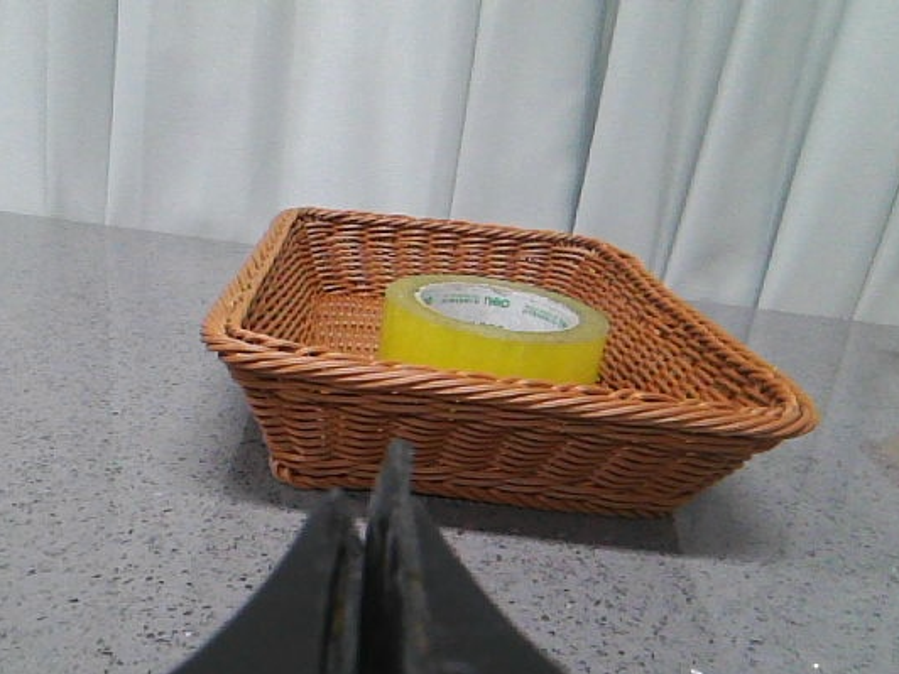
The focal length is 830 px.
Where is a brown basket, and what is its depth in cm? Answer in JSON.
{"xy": [685, 404], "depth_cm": 30.3}
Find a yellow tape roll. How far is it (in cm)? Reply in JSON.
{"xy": [538, 345], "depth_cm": 36.2}
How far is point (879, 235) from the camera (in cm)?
77.3
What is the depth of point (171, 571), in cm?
28.0
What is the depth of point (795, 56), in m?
0.729
